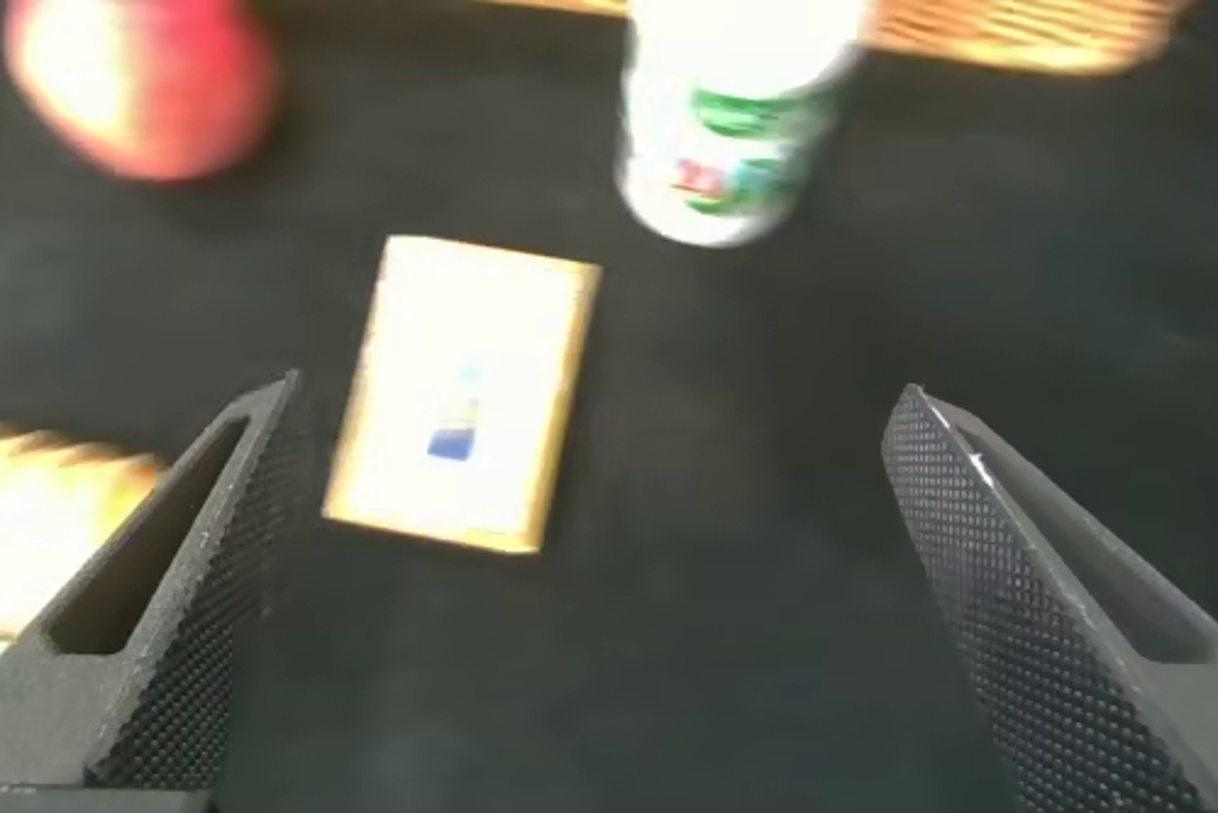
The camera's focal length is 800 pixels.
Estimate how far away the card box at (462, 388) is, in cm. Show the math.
Real size ≈ 9.6 cm
Endpoints: (431, 538), (492, 247)
Apparent size = sqrt((492 - 431)^2 + (538 - 247)^2) = 297 px
Distance = focal length * real size / apparent size = 800 * 9.6 / 297 = 25.9 cm
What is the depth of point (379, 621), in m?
0.256
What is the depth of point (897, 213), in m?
0.261
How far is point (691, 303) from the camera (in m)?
0.263
